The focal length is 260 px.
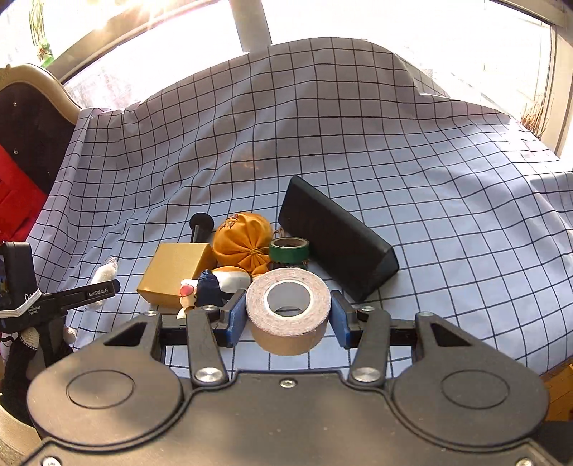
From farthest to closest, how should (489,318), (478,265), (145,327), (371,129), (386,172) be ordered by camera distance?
(371,129) > (386,172) > (478,265) > (489,318) > (145,327)

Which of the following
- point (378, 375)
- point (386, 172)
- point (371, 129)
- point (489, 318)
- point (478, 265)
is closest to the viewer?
point (378, 375)

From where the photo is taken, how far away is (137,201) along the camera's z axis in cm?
51.1

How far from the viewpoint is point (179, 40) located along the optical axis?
1.533 ft

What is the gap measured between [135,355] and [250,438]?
40 millimetres

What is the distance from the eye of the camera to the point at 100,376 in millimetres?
46

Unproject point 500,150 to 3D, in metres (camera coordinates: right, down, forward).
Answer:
(0.381, -0.150, 0.348)

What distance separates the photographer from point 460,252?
29.0cm

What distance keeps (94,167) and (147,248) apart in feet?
1.04

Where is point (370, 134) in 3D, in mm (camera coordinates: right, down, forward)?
(155, -188, 464)

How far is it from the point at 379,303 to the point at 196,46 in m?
0.63

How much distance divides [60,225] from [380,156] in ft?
2.17

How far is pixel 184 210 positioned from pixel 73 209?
0.32 metres

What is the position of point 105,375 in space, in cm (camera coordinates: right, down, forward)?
(-4.5, 3.5, 4.7)

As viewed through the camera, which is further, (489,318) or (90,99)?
(90,99)

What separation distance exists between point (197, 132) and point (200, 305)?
363mm

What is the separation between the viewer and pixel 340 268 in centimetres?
29.5

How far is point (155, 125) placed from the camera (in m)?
0.51

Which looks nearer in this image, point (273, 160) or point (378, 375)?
point (378, 375)

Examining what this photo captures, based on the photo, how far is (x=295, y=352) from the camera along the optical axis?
116 mm

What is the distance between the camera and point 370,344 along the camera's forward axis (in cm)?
7.1

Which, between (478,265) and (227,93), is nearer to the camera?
(478,265)

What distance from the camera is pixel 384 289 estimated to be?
0.944 feet
